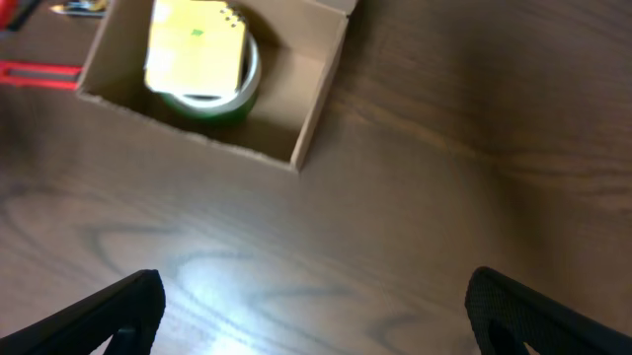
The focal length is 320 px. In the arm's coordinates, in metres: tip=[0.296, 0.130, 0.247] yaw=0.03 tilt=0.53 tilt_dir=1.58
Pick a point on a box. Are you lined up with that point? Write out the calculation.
Box: at (297, 26)
Going straight down, the gripper lands at: (311, 231)
Error right in the image ≈ -0.014 m
Error up in the image ≈ 0.198 m
Image right, in the arm's axes = (cos(yaw), sin(yaw)) = (cos(0.03), sin(0.03)) = (1.000, 0.030)
Image up, in the arm's axes = (-sin(yaw), cos(yaw)) = (-0.030, 1.000)
Move = error right * image right + error up * image up = -0.014 * (1.000, 0.030) + 0.198 * (-0.030, 1.000) = (-0.020, 0.198) m
Target = tip + move = (0.296, 0.130) + (-0.020, 0.198) = (0.276, 0.328) m
Distance to move = sqrt((-0.020)^2 + 0.198^2) = 0.199 m
Lined up (within 0.02 m)? 0.199 >= 0.02, so no
